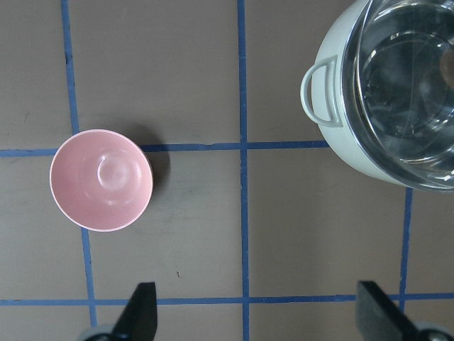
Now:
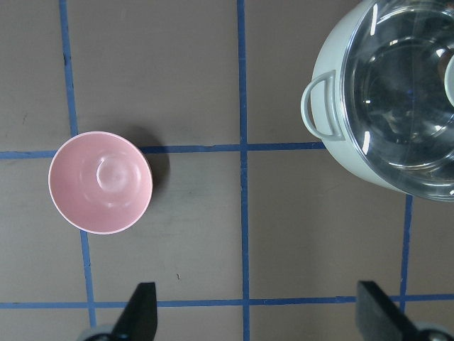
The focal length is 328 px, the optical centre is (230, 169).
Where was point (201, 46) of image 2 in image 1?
[201, 45]
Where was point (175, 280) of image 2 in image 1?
[175, 278]
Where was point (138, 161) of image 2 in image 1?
[139, 159]
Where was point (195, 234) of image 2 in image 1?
[195, 232]
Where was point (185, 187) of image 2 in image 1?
[185, 186]
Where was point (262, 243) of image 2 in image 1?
[262, 241]
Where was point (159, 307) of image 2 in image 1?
[160, 306]
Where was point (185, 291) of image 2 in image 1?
[185, 289]
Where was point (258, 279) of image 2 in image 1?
[258, 277]
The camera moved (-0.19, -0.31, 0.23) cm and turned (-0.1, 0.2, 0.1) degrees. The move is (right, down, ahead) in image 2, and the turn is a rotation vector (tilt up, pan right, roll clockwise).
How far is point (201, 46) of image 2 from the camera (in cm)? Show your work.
In image 1: (201, 45)
Lens distortion: small
Without the rotation = (201, 45) rotated by (0.1, -0.2, -0.1) degrees = (200, 44)
Parallax in y = 44 - 46 = -2 px, too small to triangulate
Depth by eye ≈ 44.8 cm
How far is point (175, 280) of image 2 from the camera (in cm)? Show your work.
In image 1: (175, 278)
Lens distortion: small
Without the rotation = (175, 278) rotated by (0.1, -0.2, -0.1) degrees = (174, 278)
Parallax in y = 278 - 280 = -2 px, too small to triangulate
Depth by eye ≈ 50.2 cm
